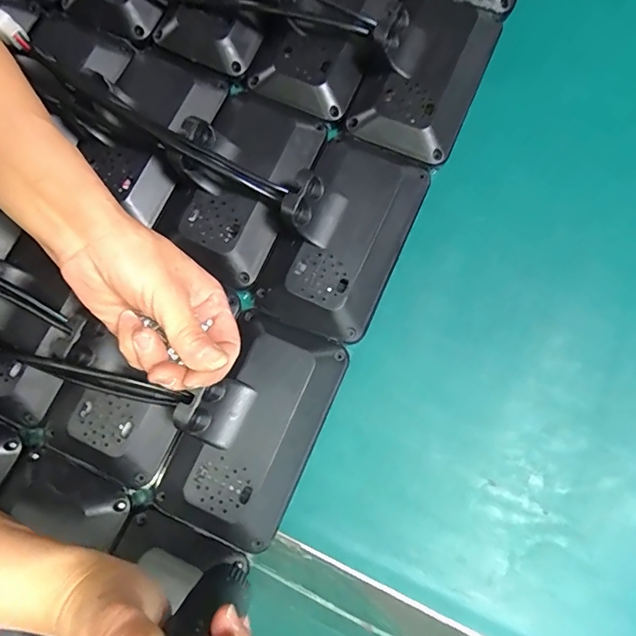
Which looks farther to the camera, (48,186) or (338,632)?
(338,632)

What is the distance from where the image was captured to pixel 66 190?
270 millimetres

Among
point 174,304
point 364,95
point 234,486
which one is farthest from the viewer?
point 364,95

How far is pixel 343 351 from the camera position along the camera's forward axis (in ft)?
1.179

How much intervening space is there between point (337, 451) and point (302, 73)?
30.9 cm

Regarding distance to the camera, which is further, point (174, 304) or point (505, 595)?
point (505, 595)

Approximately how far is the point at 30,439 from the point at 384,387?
10.71 inches

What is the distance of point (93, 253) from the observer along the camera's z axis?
0.266m

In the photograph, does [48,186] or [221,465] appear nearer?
[48,186]

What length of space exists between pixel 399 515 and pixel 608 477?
0.157 meters

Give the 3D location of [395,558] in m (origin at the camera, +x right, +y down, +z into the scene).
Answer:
(0.056, 0.174, 0.344)

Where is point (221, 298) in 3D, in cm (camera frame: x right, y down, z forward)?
(-6.0, -1.2, 29.7)

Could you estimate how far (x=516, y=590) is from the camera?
13.31 inches

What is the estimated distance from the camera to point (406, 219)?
39.8 centimetres

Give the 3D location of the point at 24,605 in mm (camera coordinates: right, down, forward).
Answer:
(-138, 135, 224)

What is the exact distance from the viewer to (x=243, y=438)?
33.4 centimetres

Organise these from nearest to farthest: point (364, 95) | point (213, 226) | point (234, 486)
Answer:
point (234, 486) → point (213, 226) → point (364, 95)

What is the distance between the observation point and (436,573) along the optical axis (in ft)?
1.114

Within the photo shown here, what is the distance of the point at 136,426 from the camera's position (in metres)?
0.338

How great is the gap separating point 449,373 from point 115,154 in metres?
0.319

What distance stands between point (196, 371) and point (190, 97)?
277mm

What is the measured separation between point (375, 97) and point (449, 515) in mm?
339

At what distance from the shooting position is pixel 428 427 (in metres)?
0.366
